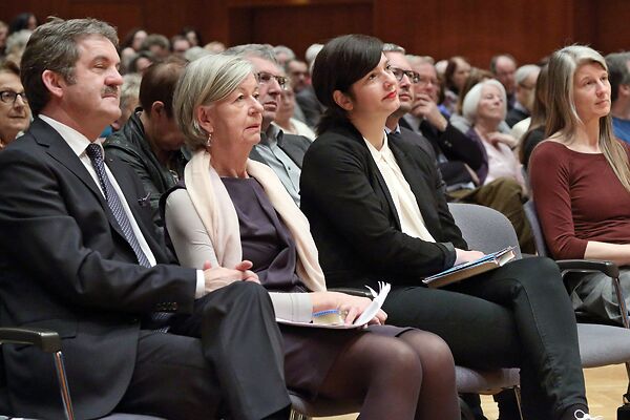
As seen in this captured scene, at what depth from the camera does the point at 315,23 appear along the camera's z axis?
21986 millimetres

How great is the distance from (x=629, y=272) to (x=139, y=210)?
88.7 inches

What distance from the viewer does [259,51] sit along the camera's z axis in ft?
22.5

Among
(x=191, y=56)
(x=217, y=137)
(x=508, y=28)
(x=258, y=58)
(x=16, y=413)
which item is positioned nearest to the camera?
(x=16, y=413)

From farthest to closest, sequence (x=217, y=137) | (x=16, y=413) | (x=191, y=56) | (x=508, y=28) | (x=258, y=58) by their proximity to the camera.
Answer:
(x=508, y=28), (x=191, y=56), (x=258, y=58), (x=217, y=137), (x=16, y=413)

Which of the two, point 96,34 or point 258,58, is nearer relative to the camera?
point 96,34

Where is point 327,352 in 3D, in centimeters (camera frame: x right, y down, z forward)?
(3, 36, 444)

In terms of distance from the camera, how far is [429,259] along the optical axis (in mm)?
5246

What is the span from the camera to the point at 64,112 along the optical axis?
4.34 m

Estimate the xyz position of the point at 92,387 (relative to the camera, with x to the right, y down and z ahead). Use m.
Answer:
(-0.49, 0.39, 3.93)

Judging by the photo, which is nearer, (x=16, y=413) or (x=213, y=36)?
(x=16, y=413)

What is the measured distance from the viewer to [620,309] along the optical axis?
5.68 metres

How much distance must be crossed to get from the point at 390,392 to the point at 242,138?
2.92ft

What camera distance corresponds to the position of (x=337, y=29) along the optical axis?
72.0 ft

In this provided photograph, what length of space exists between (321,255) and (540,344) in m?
0.78

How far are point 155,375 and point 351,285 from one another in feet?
4.58

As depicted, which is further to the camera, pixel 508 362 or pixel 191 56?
pixel 191 56

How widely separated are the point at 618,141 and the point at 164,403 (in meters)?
3.18

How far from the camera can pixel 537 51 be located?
19256 mm

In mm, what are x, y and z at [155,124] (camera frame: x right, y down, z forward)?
(-524, -282, 5844)

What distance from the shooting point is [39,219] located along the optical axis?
3.93 m

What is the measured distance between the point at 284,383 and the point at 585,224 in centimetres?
257

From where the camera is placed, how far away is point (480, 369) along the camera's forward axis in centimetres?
498
